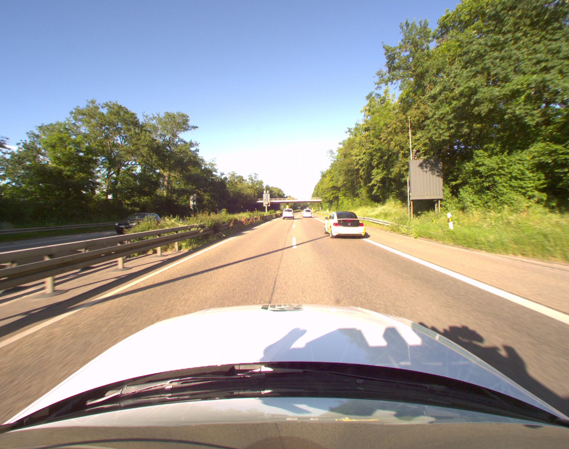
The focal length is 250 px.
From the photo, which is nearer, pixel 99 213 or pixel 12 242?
pixel 12 242

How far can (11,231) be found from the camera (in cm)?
1619

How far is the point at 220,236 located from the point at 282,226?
9659 millimetres

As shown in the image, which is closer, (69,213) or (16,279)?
(16,279)

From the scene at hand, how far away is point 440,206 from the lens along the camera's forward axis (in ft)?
53.8

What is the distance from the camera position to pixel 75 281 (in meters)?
5.83

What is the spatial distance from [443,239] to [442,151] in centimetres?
1116

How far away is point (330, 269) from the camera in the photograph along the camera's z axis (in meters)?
6.60

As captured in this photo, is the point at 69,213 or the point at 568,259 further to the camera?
the point at 69,213

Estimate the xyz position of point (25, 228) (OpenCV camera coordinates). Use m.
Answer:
(-17.97, 0.28, 17.07)

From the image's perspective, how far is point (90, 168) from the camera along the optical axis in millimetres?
25371

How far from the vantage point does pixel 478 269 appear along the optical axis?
6630 millimetres

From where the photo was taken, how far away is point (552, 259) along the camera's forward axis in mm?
7307

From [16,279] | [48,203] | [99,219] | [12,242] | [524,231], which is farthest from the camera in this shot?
[99,219]

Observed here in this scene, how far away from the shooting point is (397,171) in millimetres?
19904

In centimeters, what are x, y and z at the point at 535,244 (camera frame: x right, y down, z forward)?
(746, 58, 774)

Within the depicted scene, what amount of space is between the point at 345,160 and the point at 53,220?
35.7m

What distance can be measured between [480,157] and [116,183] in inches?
1499

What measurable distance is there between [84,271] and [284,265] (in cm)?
569

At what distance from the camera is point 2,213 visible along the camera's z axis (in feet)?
60.3

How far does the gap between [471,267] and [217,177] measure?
206 feet

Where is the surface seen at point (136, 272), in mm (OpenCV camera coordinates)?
(-3741, 1171, 6314)

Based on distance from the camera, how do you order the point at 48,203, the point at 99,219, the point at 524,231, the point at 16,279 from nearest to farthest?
1. the point at 16,279
2. the point at 524,231
3. the point at 48,203
4. the point at 99,219
